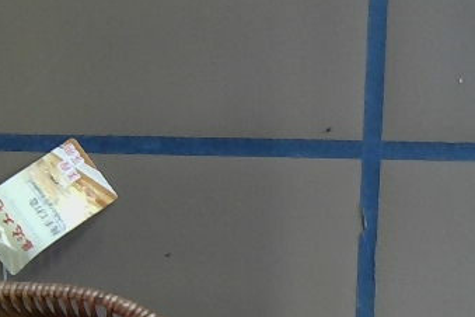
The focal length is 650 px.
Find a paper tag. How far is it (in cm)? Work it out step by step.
Location: (60, 190)
Opposite edges: (18, 173), (64, 235)
Span in pixels = √((64 - 18)² + (235 - 173)²) = 77 px
Real span ≈ 4.2 cm
Distance = focal length × real span / span in pixels = 650 × 4.2 / 77 = 35.5 cm
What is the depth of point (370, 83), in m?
0.345
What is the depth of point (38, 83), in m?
0.357
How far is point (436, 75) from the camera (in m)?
0.343
